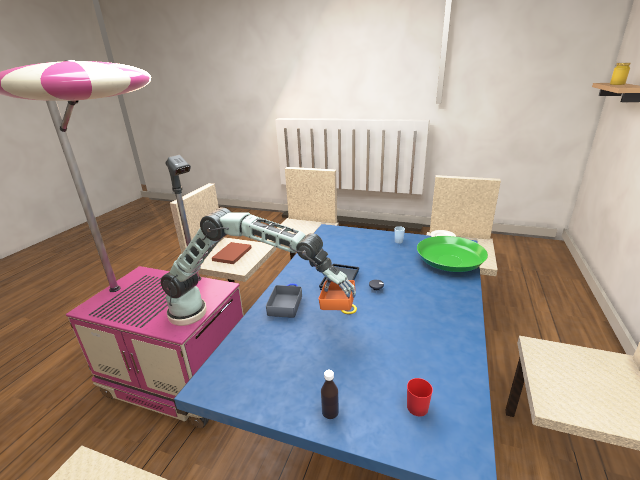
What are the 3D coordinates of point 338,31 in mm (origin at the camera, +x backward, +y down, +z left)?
(-3624, -2083, -185)

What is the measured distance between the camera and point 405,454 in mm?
1023

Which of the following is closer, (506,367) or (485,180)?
(506,367)

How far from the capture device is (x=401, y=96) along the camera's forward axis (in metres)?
3.687

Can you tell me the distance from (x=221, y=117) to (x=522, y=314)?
3.843 meters

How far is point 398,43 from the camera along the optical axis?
11.466 ft

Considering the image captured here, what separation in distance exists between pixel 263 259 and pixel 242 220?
1266 mm

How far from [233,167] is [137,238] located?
1449 millimetres

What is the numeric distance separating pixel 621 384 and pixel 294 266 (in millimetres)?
1546

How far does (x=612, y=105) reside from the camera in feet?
9.821

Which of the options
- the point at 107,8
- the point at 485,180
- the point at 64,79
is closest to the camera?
the point at 64,79

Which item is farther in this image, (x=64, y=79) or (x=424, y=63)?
(x=424, y=63)

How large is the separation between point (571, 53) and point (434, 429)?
136.24 inches

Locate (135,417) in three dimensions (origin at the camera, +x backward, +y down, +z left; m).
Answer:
(-2.037, 0.997, 1.036)

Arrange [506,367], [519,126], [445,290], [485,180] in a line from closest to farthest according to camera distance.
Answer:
[445,290] → [506,367] → [485,180] → [519,126]

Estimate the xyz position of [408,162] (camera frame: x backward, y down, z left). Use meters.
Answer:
(-3.758, -0.803, -0.917)

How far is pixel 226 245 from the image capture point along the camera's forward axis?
2.822 m

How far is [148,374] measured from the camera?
1.874m

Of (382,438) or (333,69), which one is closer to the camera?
(382,438)

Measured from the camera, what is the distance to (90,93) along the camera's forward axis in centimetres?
139.6

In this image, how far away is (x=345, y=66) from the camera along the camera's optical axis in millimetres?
3741

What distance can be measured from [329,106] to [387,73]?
0.694m

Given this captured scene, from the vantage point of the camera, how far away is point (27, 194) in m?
4.034
